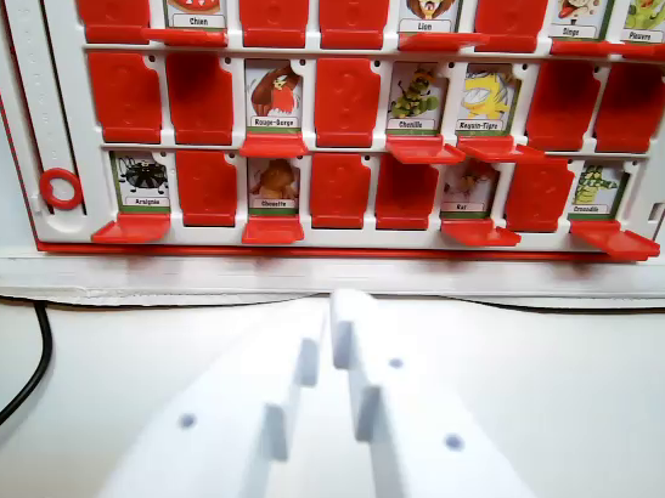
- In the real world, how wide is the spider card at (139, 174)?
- 2.5 centimetres.
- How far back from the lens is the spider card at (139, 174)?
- 20.1 centimetres.
